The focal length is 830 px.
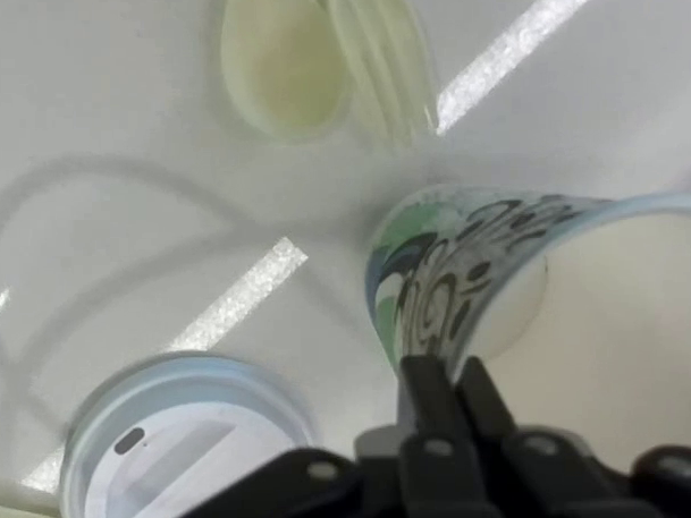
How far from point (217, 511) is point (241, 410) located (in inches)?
6.52

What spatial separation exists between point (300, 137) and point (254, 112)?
0.02 metres

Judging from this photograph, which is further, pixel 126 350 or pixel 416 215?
pixel 126 350

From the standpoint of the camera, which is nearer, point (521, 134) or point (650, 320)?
point (650, 320)

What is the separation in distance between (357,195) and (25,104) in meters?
0.11

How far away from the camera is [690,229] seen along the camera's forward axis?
0.647 feet

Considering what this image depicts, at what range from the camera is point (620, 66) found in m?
0.29

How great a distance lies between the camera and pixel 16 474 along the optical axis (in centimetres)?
28.0

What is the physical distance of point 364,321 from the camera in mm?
293

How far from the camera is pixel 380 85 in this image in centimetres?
25.9

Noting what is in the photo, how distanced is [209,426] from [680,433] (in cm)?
14.2

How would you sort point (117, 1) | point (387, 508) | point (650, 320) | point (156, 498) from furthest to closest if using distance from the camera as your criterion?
1. point (156, 498)
2. point (117, 1)
3. point (650, 320)
4. point (387, 508)

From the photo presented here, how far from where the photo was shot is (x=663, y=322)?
216 millimetres

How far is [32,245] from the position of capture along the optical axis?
26.1 centimetres

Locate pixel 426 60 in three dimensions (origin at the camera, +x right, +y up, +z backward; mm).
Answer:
(24, 60, -259)

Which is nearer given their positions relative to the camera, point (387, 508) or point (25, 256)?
point (387, 508)

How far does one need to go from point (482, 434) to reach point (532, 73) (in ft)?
0.58

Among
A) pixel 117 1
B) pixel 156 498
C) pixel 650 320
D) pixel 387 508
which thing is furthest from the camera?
pixel 156 498

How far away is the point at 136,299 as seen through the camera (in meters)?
0.27

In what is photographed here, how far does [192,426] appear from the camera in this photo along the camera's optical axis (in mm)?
268

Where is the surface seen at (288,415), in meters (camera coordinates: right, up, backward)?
(-0.020, -0.055, -0.286)

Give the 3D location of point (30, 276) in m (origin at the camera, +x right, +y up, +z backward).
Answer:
(-0.102, -0.006, -0.263)

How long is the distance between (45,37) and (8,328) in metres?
0.09
